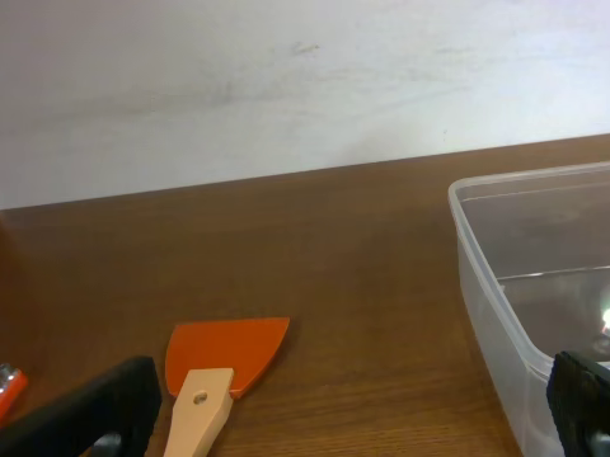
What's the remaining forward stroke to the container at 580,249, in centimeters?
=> Approx. 24.0 cm.
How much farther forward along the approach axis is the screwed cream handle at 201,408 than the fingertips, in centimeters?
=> Approx. 11.9 cm.
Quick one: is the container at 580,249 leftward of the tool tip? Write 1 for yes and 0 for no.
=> 0
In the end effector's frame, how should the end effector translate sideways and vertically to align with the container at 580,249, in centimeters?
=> Right: 19.2 cm; down: 9.8 cm.
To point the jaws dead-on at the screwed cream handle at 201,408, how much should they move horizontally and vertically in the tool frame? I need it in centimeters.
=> Left: 10.2 cm; down: 15.2 cm.
